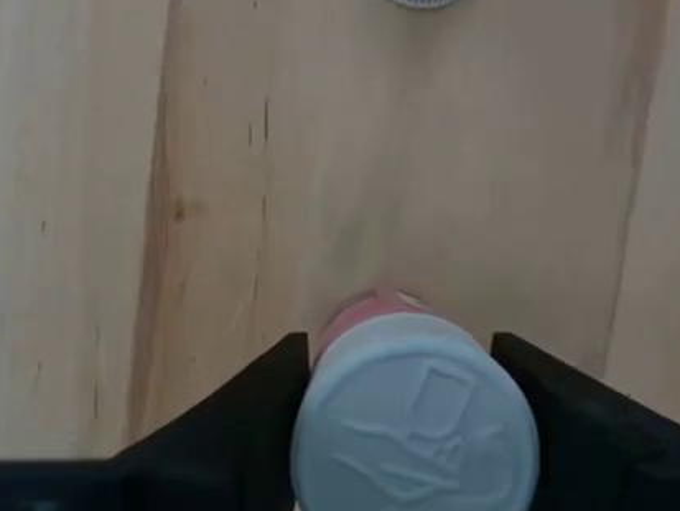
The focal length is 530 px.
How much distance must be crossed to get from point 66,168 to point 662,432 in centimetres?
16.1

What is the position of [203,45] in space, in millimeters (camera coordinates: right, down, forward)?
(-39, -60, 157)

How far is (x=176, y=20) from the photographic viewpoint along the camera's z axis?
157 mm

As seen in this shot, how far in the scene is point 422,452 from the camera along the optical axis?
0.263 ft

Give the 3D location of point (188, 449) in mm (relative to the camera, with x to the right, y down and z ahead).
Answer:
(-17, 22, 61)

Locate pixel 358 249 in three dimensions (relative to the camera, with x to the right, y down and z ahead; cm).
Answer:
(0.5, -0.2, 15.8)

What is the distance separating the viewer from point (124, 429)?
0.529ft

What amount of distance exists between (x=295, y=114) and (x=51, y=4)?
0.077m

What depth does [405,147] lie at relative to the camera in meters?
0.157

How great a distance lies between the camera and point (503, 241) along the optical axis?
0.157 m

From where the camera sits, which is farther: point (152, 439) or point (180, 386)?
point (180, 386)

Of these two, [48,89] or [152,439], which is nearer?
[152,439]

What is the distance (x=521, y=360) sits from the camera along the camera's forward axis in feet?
0.297

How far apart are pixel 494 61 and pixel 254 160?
0.076m

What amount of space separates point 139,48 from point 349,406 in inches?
5.04

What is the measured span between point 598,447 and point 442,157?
106 mm

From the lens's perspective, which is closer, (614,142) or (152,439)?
(152,439)

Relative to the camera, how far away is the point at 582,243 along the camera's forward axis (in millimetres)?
156

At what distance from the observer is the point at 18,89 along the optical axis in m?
0.159

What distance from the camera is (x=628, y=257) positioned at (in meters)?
0.156
